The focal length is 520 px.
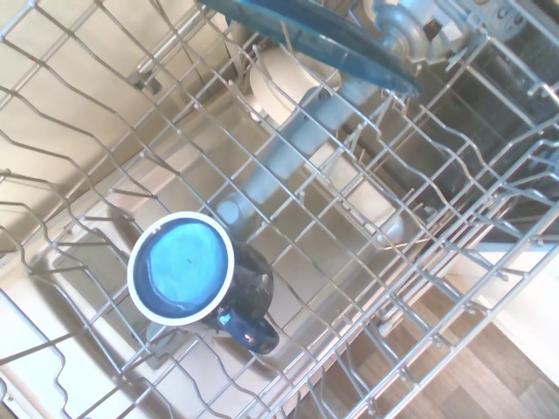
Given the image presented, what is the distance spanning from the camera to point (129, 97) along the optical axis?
0.767 m

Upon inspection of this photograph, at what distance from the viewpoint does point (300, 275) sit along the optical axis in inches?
31.59

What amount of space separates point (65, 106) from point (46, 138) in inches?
2.32

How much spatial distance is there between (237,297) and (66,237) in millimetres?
440

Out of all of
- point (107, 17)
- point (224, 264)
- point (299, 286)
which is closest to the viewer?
point (224, 264)

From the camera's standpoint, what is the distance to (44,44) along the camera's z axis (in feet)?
1.785

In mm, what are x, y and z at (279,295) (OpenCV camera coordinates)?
(-12, 127, 796)

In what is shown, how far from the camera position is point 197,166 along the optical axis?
850 mm

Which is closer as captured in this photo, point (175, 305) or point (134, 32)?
point (175, 305)

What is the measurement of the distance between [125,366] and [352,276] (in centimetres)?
34.6

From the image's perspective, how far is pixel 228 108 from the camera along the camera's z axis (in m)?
0.893

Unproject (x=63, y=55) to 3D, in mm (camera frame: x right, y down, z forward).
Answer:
(-246, -173, 583)

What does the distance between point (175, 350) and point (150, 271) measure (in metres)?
0.352

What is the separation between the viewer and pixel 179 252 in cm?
40.9

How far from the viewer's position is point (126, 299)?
28.40 inches

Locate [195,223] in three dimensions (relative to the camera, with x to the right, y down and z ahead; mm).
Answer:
(-71, 9, 406)

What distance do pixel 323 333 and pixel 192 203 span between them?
28.1 centimetres

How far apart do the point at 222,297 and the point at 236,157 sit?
0.506 m

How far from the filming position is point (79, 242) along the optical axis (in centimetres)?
74.8

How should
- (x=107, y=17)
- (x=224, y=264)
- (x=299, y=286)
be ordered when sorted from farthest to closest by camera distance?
(x=299, y=286) > (x=107, y=17) > (x=224, y=264)

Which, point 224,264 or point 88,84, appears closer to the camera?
point 224,264

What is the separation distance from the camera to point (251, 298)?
0.420 m
